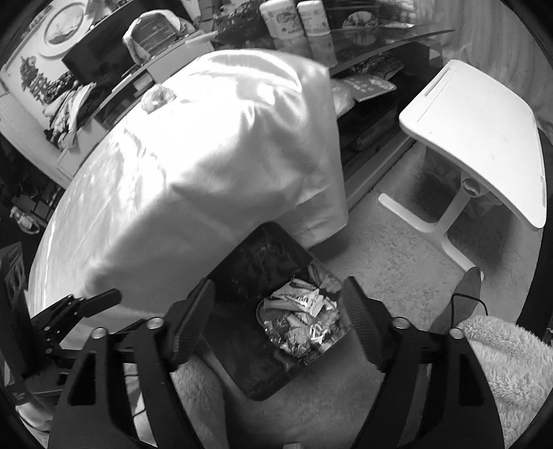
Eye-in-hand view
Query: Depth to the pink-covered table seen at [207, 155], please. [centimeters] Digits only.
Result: 18.8
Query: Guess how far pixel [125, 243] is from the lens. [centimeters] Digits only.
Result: 18.0
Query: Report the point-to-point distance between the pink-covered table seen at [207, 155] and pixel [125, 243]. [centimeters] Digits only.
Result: 12.5
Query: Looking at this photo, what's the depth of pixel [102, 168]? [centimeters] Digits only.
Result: 30.5
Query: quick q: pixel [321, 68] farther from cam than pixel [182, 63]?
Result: No
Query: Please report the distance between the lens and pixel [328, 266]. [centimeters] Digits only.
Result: 49.0
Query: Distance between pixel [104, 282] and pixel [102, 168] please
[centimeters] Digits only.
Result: 26.1
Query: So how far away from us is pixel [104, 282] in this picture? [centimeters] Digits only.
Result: 18.0
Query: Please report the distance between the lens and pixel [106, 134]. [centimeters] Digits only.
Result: 107.4
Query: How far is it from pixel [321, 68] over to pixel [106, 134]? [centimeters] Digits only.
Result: 163.5
